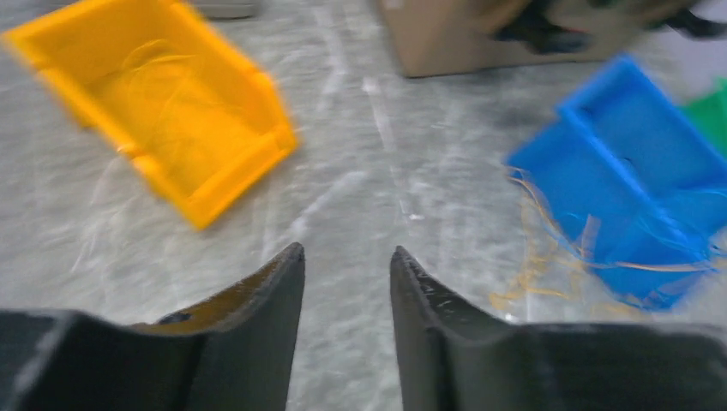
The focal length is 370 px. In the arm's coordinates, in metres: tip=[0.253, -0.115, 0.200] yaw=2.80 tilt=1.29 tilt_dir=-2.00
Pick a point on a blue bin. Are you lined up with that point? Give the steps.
Blue bin: at (594, 175)
Going straight down, the gripper lands at: (291, 309)
Offset right in the image ~ 0.275 m
Offset up in the image ~ 0.131 m
Image right, in the arm's axes = (cos(yaw), sin(yaw)) = (cos(2.80), sin(2.80)) = (-0.942, 0.335)
Image up, in the arm's axes = (-sin(yaw), cos(yaw)) = (-0.335, -0.942)
Move = offset right * image right + offset up * image up = 0.275 * (-0.942, 0.335) + 0.131 * (-0.335, -0.942) = (-0.303, -0.031) m
Target = tip + move = (0.253, -0.115) + (-0.303, -0.031) = (-0.050, -0.146) m
Length of the move = sqrt((-0.303)**2 + (-0.031)**2) = 0.305 m
Lined up (within 0.02 m)? 0.305 >= 0.02, so no
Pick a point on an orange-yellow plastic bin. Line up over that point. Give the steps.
Orange-yellow plastic bin: at (153, 81)
Going straight down, the gripper lands at: (291, 309)
Offset right in the image ~ -0.150 m
Offset up in the image ~ 0.201 m
Image right, in the arm's axes = (cos(yaw), sin(yaw)) = (cos(2.80), sin(2.80)) = (-0.942, 0.335)
Image up, in the arm's axes = (-sin(yaw), cos(yaw)) = (-0.335, -0.942)
Move = offset right * image right + offset up * image up = -0.150 * (-0.942, 0.335) + 0.201 * (-0.335, -0.942) = (0.074, -0.240) m
Target = tip + move = (0.253, -0.115) + (0.074, -0.240) = (0.327, -0.355) m
Length of the move = sqrt(0.074**2 + (-0.240)**2) = 0.251 m
Lined up already (within 0.02 m)? 0.251 >= 0.02, so no
